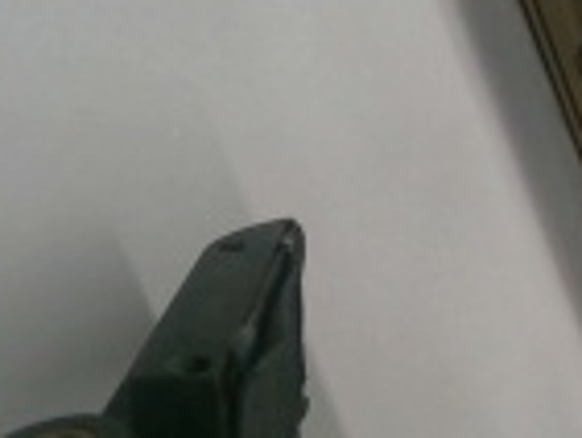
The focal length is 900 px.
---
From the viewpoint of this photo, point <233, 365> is 7.4 cm away.
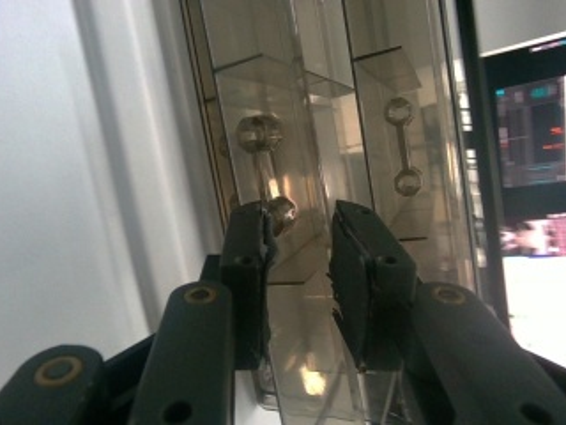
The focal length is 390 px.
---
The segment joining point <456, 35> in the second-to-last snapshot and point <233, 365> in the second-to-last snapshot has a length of 11.6 cm.
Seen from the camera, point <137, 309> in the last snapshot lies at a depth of 13.5 cm.
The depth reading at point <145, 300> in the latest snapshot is 13.9 cm.
